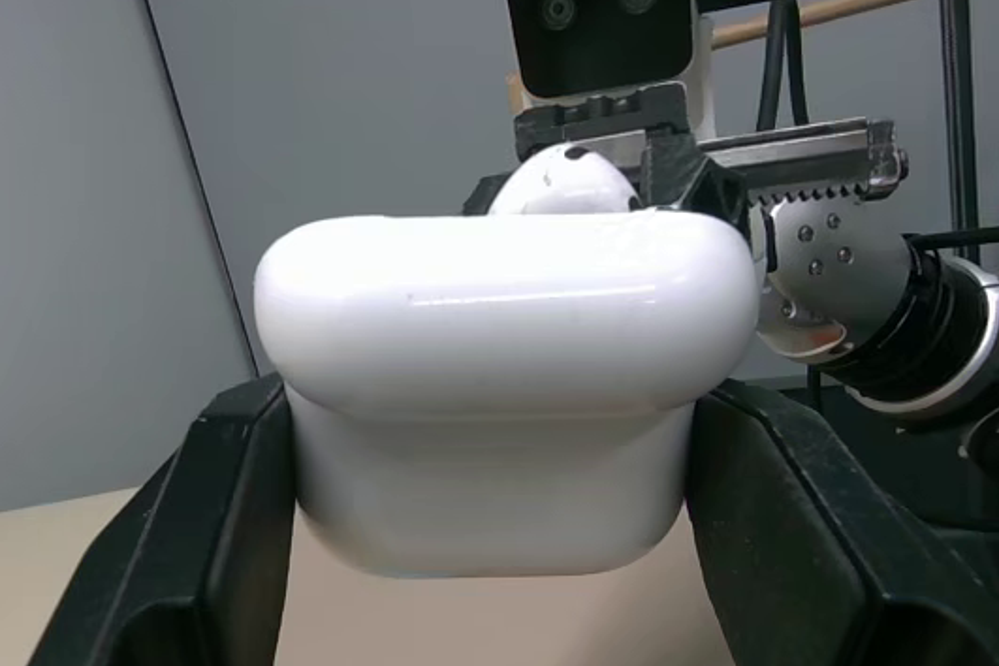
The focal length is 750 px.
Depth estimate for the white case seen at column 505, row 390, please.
Roughly 7.3 cm
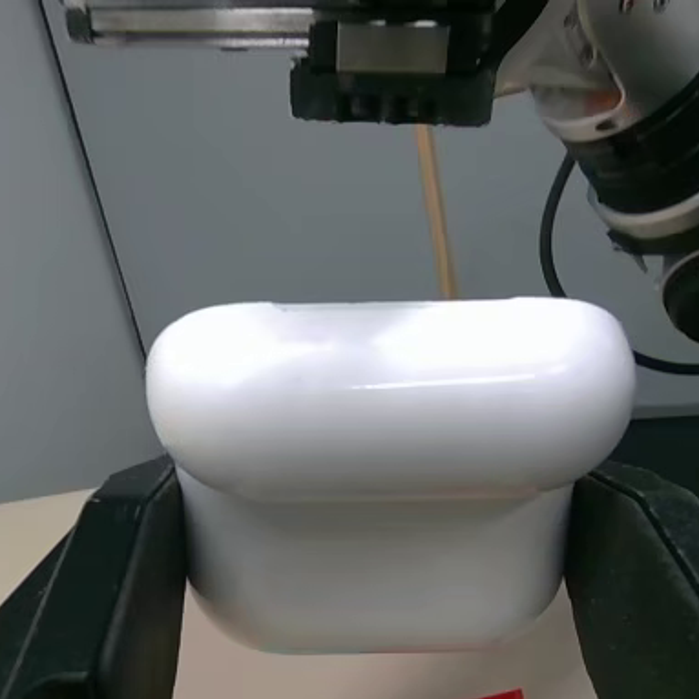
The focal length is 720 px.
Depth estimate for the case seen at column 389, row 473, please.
Roughly 7.4 cm
